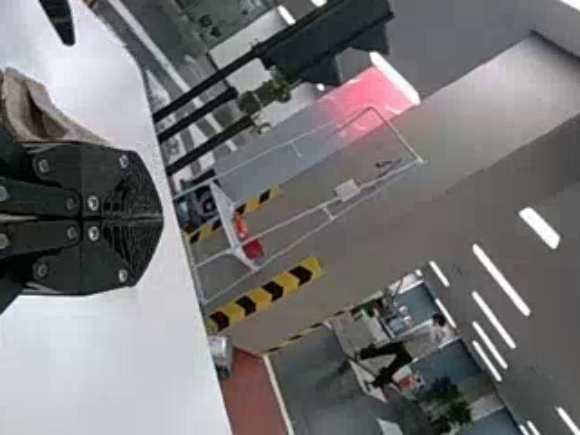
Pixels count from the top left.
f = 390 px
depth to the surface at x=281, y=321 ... 265.1 cm.
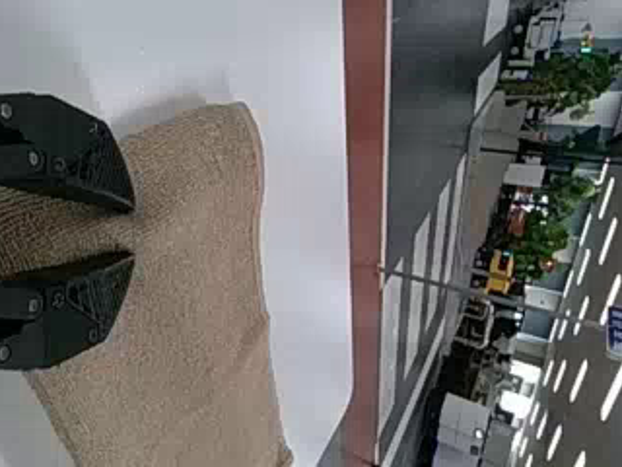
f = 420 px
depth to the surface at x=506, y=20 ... 711.7 cm.
